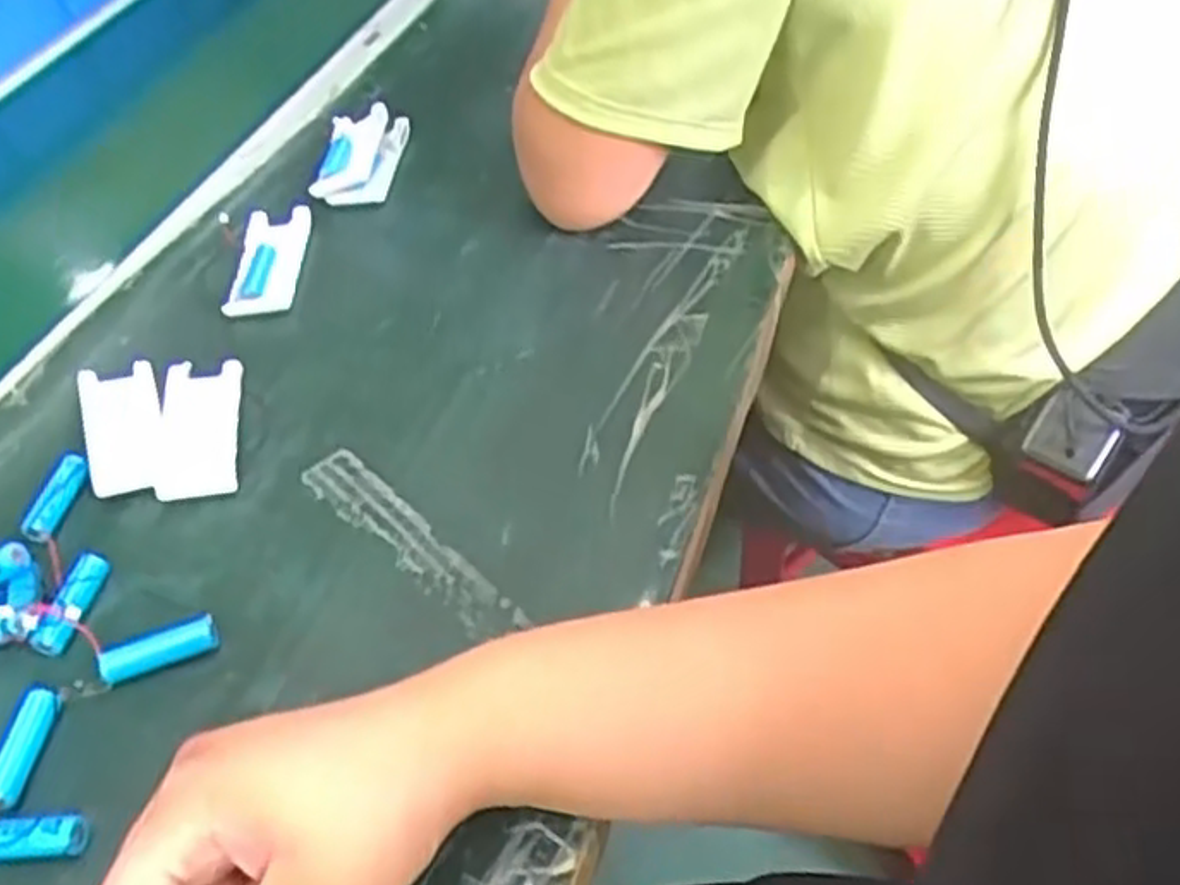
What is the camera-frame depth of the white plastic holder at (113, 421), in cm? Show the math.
Edge pixels: (92, 370), (110, 498)
True span across the line of sight ≈ 7.1 cm
Span in pixels = √((110 - 92)² + (498 - 370)²) = 129 px
Focal length ≈ 1090 px
Distance from the camera = focal length · true span / span in pixels = 1090 · 7.1 / 129 = 60.0 cm
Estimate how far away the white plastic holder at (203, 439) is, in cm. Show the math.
Edge pixels: (188, 362), (182, 500)
True span across the line of sight ≈ 7.7 cm
Span in pixels = √((188 - 182)² + (500 - 362)²) = 138 px
Distance from the camera = focal length · true span / span in pixels = 1090 · 7.7 / 138 = 60.8 cm
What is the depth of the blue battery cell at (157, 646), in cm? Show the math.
Edge pixels: (97, 672), (216, 629)
True span across the line of sight ≈ 5.7 cm
Span in pixels = √((216 - 97)² + (672 - 629)²) = 127 px
Distance from the camera = focal length · true span / span in pixels = 1090 · 5.7 / 127 = 48.9 cm
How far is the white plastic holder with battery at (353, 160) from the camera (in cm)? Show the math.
Edge pixels: (381, 101), (344, 206)
True span across the line of sight ≈ 8.1 cm
Span in pixels = √((381 - 344)² + (206 - 101)²) = 111 px
Distance from the camera = focal length · true span / span in pixels = 1090 · 8.1 / 111 = 79.5 cm
